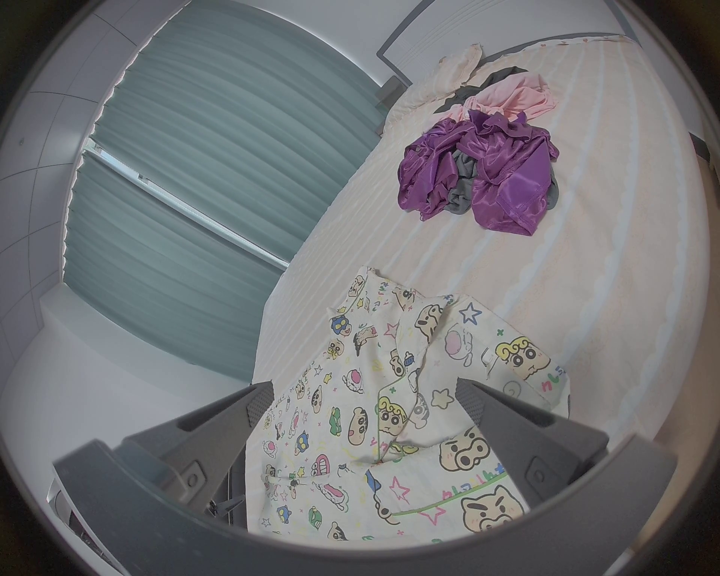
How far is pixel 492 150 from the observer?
0.188 m

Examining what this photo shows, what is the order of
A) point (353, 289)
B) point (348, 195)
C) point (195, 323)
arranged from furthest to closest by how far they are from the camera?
1. point (195, 323)
2. point (348, 195)
3. point (353, 289)

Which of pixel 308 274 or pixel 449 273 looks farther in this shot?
pixel 308 274

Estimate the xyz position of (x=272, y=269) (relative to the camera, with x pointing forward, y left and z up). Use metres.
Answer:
(1.647, 0.782, 0.170)

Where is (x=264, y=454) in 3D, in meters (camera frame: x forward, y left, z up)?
(0.366, 0.241, -0.421)

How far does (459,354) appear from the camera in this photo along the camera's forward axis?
18.8 centimetres

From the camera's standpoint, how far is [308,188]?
1.432 m

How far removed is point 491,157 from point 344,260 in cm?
44.1

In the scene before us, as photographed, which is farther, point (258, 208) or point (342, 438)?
point (258, 208)

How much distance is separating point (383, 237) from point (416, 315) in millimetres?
258

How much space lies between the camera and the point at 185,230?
1.227m

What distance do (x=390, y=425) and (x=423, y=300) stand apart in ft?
0.514

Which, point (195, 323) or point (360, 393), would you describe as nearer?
point (360, 393)

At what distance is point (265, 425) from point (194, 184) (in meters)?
1.685

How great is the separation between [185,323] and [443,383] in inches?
89.61

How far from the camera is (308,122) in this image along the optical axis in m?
1.198

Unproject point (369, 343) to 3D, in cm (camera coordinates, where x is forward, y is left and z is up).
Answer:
(29.5, -1.6, -8.5)

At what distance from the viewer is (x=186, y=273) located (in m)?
1.368

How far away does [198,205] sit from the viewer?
117.3cm

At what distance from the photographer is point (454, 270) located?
250 mm

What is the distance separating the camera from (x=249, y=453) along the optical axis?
0.475 m

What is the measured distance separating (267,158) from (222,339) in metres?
1.778

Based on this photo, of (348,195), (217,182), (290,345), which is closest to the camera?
(290,345)
